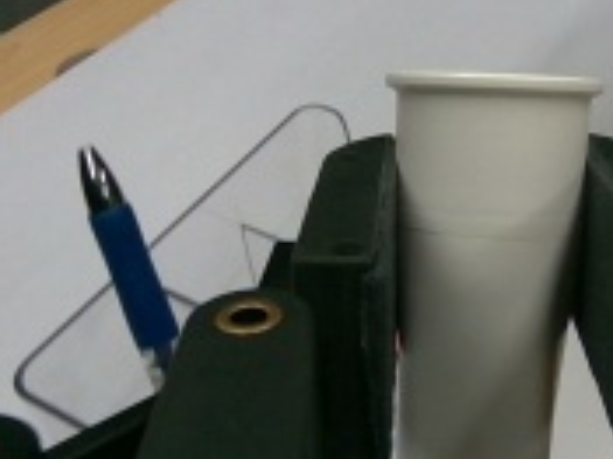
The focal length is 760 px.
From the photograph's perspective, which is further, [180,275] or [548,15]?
[548,15]

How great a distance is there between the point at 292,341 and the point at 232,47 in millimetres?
428

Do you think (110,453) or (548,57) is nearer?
(110,453)

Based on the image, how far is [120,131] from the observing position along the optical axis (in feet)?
1.415

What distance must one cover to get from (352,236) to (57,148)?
37.1cm

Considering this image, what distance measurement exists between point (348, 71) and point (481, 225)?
1.224ft

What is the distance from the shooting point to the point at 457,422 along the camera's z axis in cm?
9.8

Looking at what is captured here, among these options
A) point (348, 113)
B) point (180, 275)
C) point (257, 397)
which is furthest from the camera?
point (348, 113)

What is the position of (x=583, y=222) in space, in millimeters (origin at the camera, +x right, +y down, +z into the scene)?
(35, -1, 93)

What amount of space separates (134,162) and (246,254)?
173mm

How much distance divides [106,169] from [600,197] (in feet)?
0.471

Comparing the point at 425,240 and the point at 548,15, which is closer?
the point at 425,240

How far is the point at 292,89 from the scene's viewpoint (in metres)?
0.444

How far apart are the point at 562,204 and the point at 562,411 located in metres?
0.213

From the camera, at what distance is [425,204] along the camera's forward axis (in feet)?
0.305

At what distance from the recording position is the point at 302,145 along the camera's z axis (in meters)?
0.263

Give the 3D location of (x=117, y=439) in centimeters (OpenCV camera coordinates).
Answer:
(-1.8, 2.0, 7.6)

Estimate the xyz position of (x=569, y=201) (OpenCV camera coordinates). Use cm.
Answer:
(3.2, -0.3, 9.0)

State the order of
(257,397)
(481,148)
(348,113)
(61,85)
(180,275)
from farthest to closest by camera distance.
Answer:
1. (61,85)
2. (348,113)
3. (180,275)
4. (481,148)
5. (257,397)

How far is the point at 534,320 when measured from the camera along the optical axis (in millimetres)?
94

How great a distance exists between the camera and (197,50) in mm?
482

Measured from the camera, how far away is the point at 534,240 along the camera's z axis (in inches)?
3.57

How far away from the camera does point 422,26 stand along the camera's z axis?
48.0 centimetres
